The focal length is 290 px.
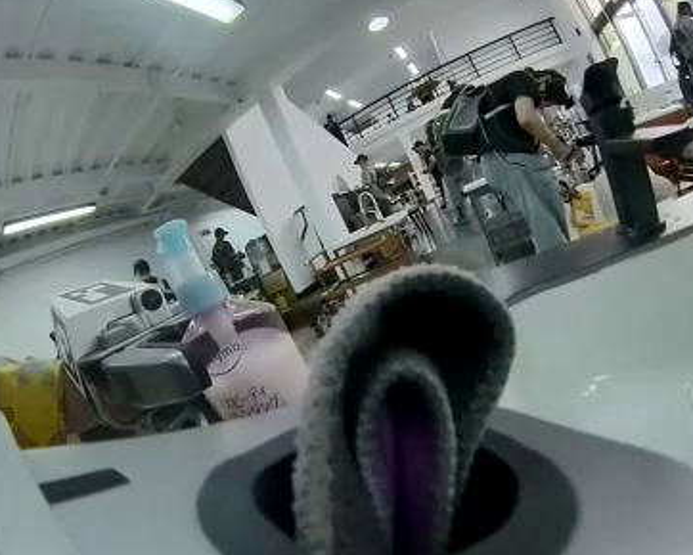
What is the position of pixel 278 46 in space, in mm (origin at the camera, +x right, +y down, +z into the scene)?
(-800, -2389, 2519)

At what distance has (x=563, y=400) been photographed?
152 millimetres

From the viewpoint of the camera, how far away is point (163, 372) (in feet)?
0.411

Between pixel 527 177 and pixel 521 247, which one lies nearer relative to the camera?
pixel 527 177

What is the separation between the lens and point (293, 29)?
2.341m

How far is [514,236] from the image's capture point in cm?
228.8

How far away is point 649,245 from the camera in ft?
0.720

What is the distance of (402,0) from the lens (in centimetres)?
198.3

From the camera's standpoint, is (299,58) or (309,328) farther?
(309,328)

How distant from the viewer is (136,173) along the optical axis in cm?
347.9

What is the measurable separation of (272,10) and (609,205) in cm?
312.5

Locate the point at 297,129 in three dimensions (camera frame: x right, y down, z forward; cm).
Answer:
(-57.6, -161.8, 296.4)

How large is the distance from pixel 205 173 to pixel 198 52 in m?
2.364

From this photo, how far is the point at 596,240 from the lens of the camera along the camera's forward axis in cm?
29.7

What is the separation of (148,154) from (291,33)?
247.7 centimetres

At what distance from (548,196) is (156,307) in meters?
1.477

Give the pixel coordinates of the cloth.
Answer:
(399,364)
